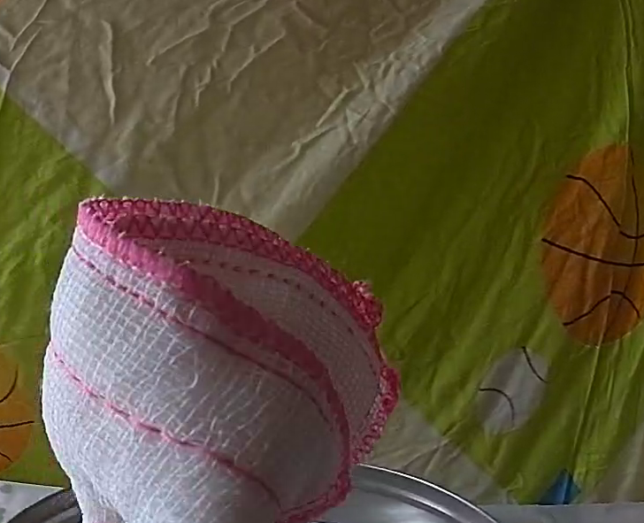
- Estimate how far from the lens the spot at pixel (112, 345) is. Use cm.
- 9.9cm
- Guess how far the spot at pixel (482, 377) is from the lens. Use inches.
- 16.4in
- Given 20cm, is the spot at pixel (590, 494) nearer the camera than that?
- no
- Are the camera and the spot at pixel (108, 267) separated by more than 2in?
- yes
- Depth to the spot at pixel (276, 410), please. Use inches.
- 3.9in
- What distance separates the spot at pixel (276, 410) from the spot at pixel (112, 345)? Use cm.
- 3.4cm
